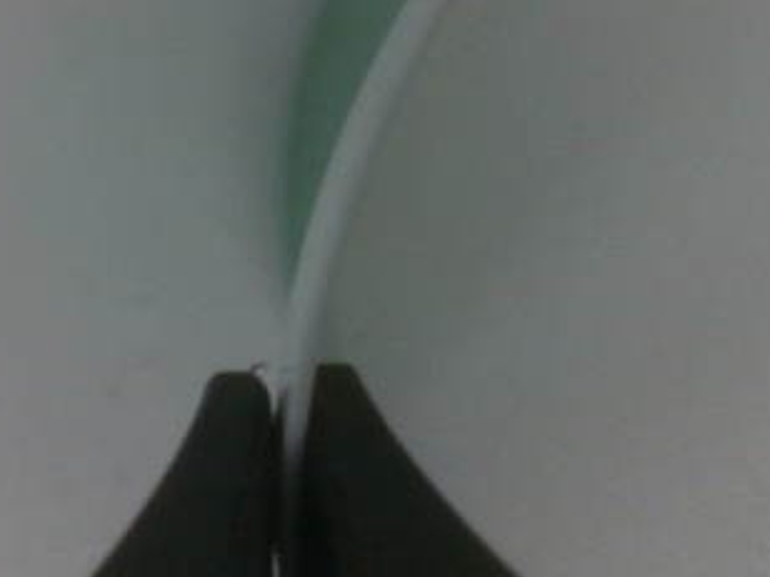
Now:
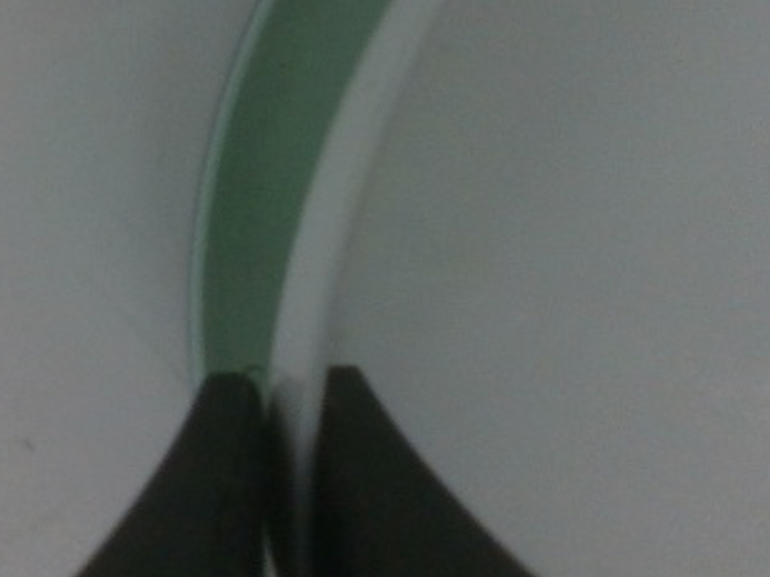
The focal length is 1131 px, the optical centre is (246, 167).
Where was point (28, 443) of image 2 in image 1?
[135, 303]
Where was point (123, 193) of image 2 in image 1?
[203, 118]
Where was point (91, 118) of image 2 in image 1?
[180, 64]
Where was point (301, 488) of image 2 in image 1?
on the gripper
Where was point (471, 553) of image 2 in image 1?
on the gripper
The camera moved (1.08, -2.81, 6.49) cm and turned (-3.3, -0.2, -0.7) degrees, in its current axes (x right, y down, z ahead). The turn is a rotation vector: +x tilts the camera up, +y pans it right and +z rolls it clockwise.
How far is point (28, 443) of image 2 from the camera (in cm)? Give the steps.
Same point in image 1: (135, 303)
Lens distortion: small
With the camera's turn undone = (135, 303) rotated by (3.3, 0.2, 0.7) degrees = (138, 236)
Disparity in y = 236 - 443 = -207 px
Pixels from centre = 236 - 167 = 69 px
Depth = (focal length × move down - pixels from centre × move ahead) / disparity = (1131 × (-2.81) - 69 × 6.49) / (-207) = (-3178.11 - 447.81) / (-207) = -3625.92 / (-207) = 17.5 cm
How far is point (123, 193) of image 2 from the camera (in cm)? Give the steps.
Same point in image 1: (203, 118)
Lens distortion: small
With the camera's turn undone = (203, 118) rotated by (3.3, 0.2, 0.7) degrees = (208, 52)
Disparity in y = 52 - 193 = -141 px
Pixels from centre = 52 - 167 = -115 px
Depth = (focal length × move down - pixels from centre × move ahead) / disparity = (1131 × (-2.81) - (-115) × 6.49) / (-141) = (-3178.11 - (-746.35)) / (-141) = -2431.76 / (-141) = 17.2 cm
